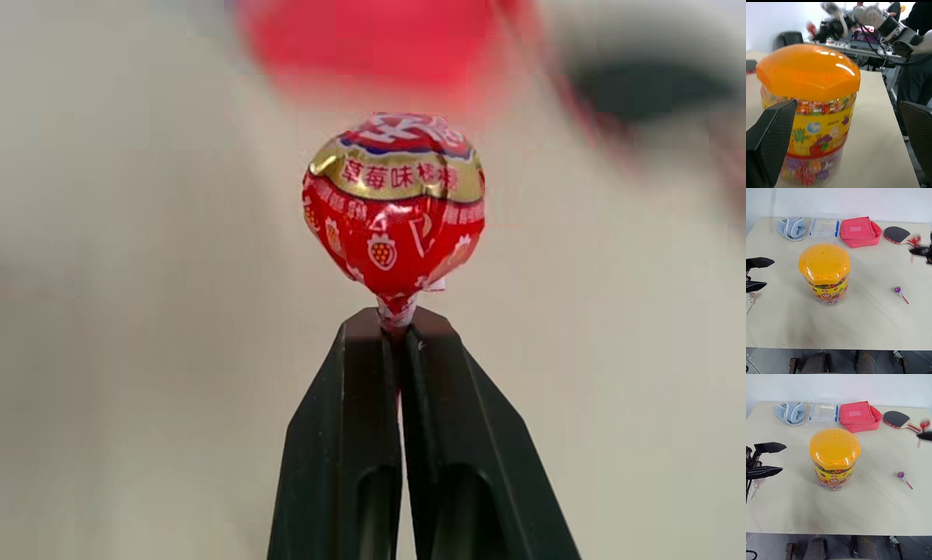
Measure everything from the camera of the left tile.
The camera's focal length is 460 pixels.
How far is the red lollipop at pixel (x=394, y=205) from me, looking through this camera? In centimeters, please. Round it.
About 7 centimetres.
How far is the point at (x=386, y=217) from me, looking through this camera? In centimeters, please. Round it.
About 7 centimetres.
Work out how far the point at (x=545, y=501) is from the camera's viewpoint. In centimeters, please. Round it.
About 6 centimetres.
What distance separates the point at (x=296, y=469) from the camera? In centimeters, please. Round it.
About 6 centimetres.
What distance separates the point at (x=403, y=396) from the red lollipop at pixel (x=394, y=205)? In centimeters, please. Round it.
About 3 centimetres.
